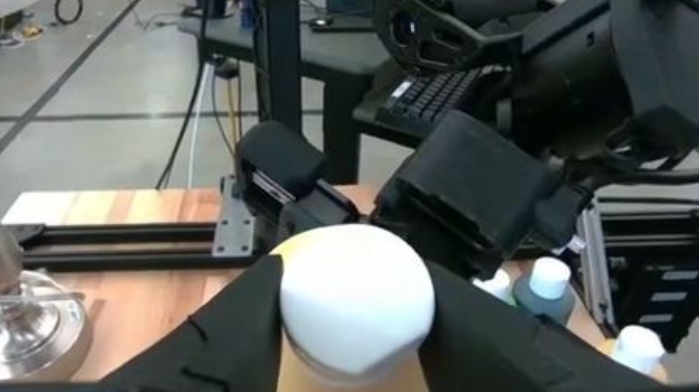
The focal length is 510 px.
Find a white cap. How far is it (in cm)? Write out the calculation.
Pixel: (551, 273)
Edge pixels: (543, 298), (556, 258)
Apparent size = sqrt((556 - 543)**2 + (298 - 258)**2) = 42 px
Actual size ~ 3.4 cm
Depth = focal length * actual size / apparent size = 510 * 3.4 / 42 = 41.3 cm
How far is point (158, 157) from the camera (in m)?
2.516
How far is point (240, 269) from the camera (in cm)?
64.2
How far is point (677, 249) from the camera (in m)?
0.648
